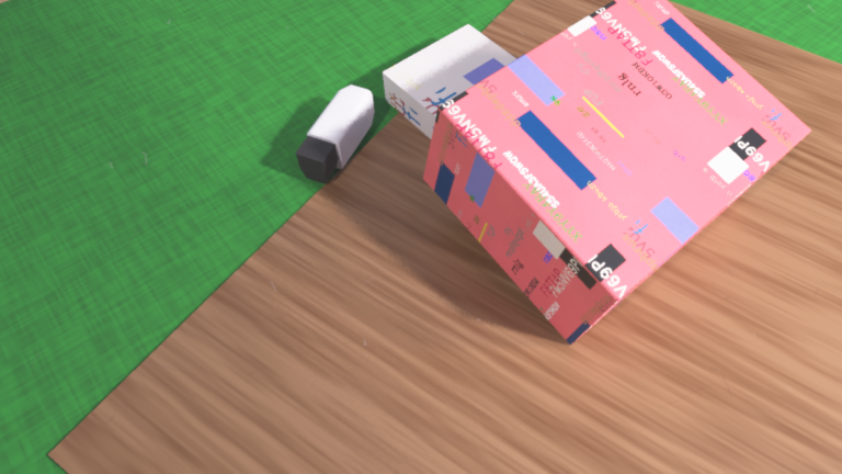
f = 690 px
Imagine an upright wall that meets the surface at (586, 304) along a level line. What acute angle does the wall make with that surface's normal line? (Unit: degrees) Approximately 90°.
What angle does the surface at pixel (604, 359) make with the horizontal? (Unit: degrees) Approximately 0°.
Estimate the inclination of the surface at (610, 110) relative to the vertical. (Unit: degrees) Approximately 77°.
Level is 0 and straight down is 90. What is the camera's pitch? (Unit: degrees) Approximately 55°.
